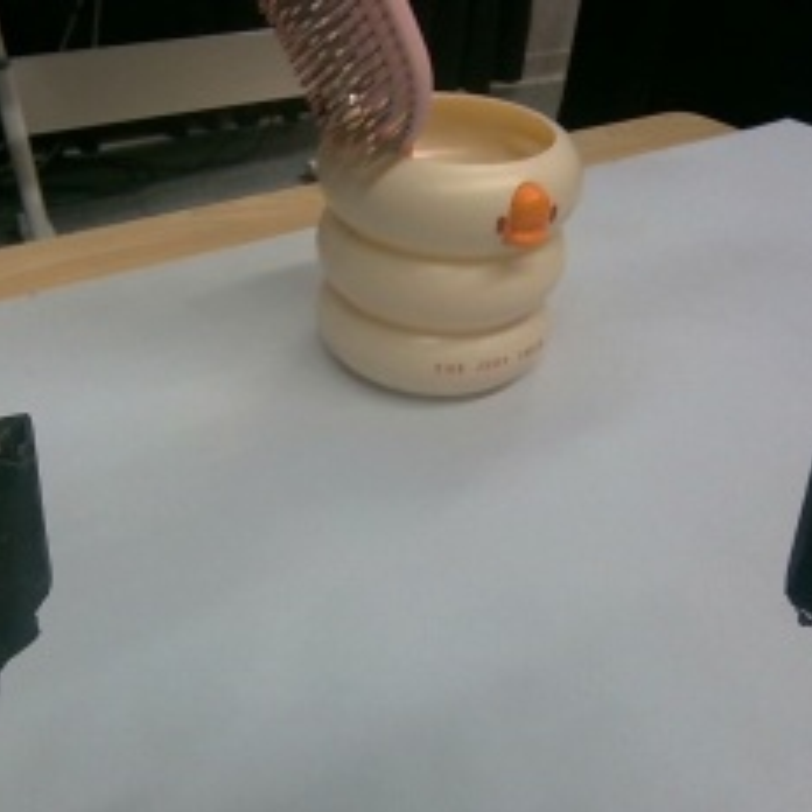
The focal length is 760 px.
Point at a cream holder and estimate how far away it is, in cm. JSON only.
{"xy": [442, 222], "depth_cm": 26.4}
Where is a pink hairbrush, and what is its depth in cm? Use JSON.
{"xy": [348, 40], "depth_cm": 23.1}
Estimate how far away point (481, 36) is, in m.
2.373
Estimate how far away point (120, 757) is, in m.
0.201
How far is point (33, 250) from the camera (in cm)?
45.4
